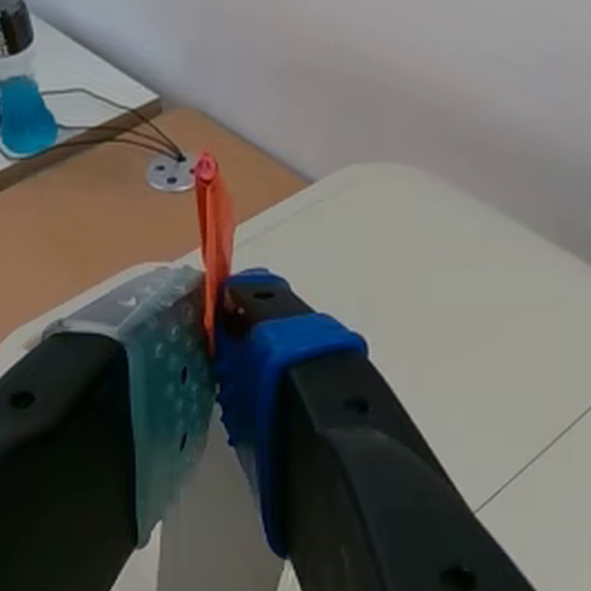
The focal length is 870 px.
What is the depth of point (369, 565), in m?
0.069
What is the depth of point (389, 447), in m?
0.084
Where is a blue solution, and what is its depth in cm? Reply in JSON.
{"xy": [27, 121], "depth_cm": 107.0}
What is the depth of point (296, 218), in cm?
64.2
